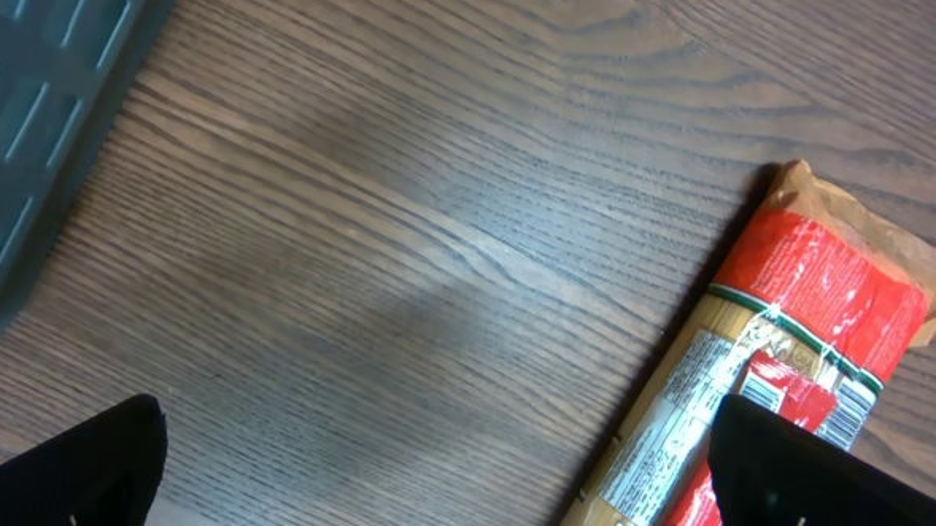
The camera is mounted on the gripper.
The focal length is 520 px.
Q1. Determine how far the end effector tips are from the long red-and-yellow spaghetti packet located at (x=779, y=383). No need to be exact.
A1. About 17 cm

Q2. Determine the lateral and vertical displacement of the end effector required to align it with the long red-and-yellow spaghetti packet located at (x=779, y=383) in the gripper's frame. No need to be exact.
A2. 14 cm right; 6 cm down

